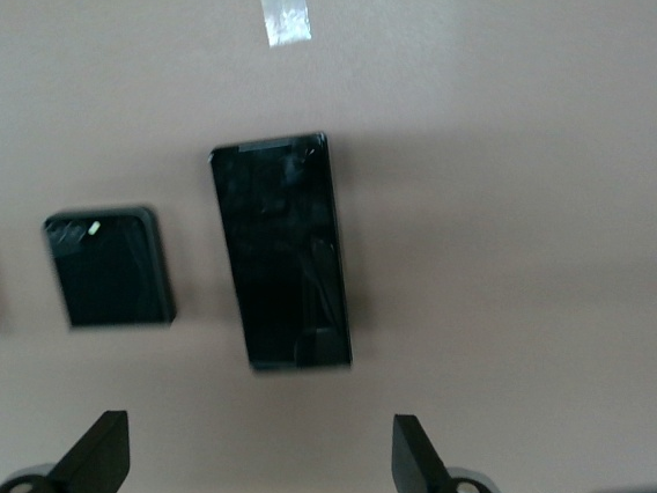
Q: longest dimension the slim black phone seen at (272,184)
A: 153 mm.
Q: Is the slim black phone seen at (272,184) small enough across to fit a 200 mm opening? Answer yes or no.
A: Yes.
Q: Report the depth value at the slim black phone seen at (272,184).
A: 267 mm.
